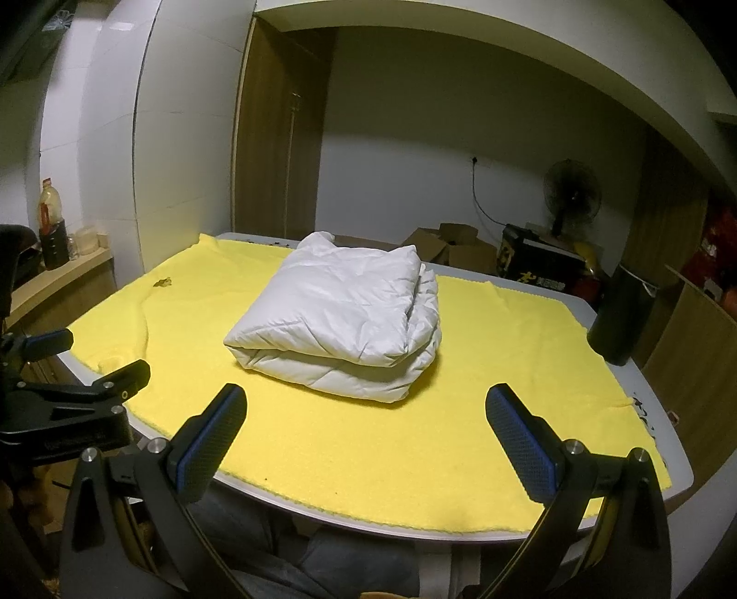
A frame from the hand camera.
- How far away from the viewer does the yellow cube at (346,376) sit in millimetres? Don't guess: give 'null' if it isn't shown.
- null
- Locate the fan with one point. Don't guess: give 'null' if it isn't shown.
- (571,194)
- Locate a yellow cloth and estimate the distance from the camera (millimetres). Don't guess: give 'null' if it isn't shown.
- (414,442), 345 mm
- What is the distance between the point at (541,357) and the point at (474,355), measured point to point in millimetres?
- 170 mm
